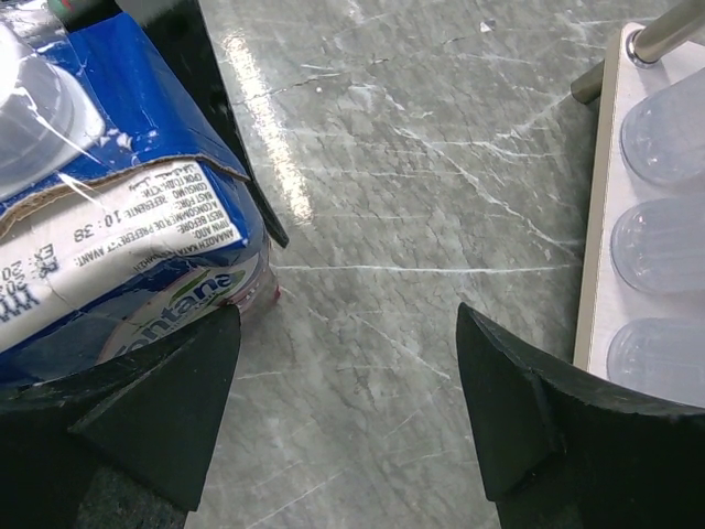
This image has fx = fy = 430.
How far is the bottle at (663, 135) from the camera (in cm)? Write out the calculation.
Real span ≈ 6.6 cm
Endpoints: (663, 89), (663, 185)
Span in pixels = 185 − 89 = 96 px
Distance = focal length × real span / span in pixels = 430 × 6.6 / 96 = 29.6 cm
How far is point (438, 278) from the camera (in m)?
0.34
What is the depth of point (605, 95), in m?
0.33
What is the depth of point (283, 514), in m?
0.30
